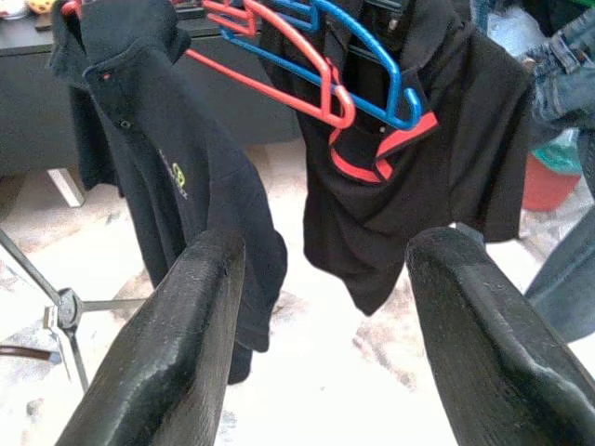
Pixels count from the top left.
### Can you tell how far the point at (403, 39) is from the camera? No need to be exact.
35 cm.

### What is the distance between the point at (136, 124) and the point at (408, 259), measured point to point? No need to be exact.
35 cm.

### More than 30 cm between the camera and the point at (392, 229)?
Yes.

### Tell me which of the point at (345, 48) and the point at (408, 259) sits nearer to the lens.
The point at (408, 259).

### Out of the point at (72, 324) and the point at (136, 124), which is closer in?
The point at (136, 124).

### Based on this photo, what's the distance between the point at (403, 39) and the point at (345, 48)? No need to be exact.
5 cm.

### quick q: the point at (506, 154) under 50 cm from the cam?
Yes.

